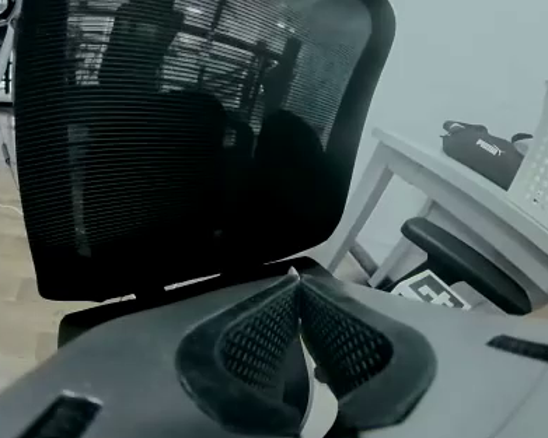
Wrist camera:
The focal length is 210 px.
> How far into the scene is the spot at (x=477, y=186), counting from the camera? (Unit: cm) Tell me briefly.
Close to 24.7 cm.
> Identify whichever of the spot at (x=358, y=70) and the spot at (x=331, y=45) lies farther from the camera. Tell me briefly.
I think the spot at (x=358, y=70).
> Which of the spot at (x=243, y=10) and the spot at (x=292, y=13) is the camera farther from? Tell me briefly.
The spot at (x=292, y=13) is further away.
